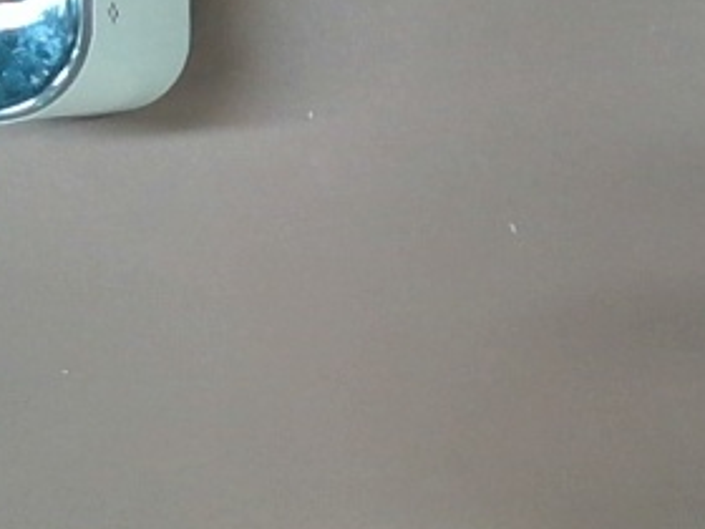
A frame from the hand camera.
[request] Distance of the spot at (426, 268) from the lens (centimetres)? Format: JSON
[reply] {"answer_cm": 59.2}
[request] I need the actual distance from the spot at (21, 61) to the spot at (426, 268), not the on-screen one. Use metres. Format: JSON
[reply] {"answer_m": 0.264}
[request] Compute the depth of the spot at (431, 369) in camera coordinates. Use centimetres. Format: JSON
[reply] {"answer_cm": 60.3}
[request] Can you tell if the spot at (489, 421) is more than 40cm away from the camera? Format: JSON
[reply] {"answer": true}
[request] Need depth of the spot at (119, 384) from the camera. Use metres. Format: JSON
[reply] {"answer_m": 0.629}
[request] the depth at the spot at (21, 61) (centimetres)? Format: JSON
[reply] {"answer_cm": 42.3}
